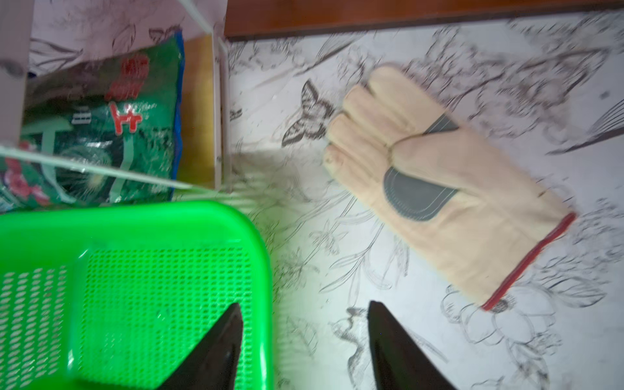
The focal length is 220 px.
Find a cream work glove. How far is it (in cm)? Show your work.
Position in the image: (449, 202)
Edge pixels: (395, 232), (481, 134)
Size in pixels = sqrt((481 - 395)^2 + (232 - 134)^2) = 130 px
Real size ≈ 13.3 cm
Depth = focal length * real size / size in pixels = 220 * 13.3 / 130 = 22.5 cm
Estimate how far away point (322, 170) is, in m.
0.279
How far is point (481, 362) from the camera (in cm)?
22.2
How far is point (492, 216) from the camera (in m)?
0.221
